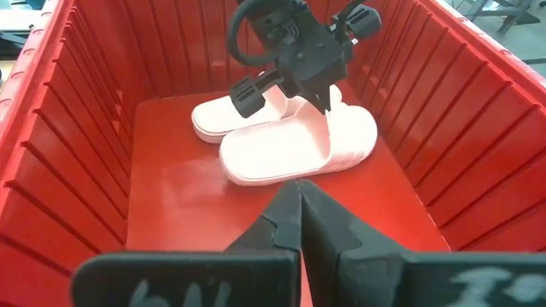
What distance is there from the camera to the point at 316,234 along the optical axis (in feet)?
0.261

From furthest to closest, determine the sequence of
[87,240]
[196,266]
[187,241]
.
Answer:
[187,241] > [87,240] > [196,266]

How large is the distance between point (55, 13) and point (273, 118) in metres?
0.287

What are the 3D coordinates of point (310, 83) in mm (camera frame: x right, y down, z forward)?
(37, -69, 281)

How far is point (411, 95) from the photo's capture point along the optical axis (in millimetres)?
412

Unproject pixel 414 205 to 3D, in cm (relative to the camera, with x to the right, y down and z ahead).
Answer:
(19.9, 7.3, 40.2)

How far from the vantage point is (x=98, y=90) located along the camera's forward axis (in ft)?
1.112

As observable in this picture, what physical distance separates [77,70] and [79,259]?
0.186 meters

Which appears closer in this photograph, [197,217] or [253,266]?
[253,266]

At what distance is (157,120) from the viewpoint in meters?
0.465

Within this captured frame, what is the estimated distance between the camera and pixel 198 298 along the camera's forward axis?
3.6 cm

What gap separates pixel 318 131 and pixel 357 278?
0.380m

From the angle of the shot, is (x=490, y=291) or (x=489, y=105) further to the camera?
(x=489, y=105)

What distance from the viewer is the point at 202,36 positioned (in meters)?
0.438

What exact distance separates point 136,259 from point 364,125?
1.389 feet

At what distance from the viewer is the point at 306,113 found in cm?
43.9

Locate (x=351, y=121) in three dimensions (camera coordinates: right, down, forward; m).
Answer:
(0.115, -0.046, 0.422)

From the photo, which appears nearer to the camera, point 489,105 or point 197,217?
point 489,105

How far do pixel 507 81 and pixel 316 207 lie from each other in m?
0.299

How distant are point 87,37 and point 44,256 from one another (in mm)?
258

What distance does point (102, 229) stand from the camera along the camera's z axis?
28.2 cm

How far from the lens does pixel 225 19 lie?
42.6cm

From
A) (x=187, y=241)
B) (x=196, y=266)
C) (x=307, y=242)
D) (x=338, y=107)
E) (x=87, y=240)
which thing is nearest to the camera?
(x=196, y=266)
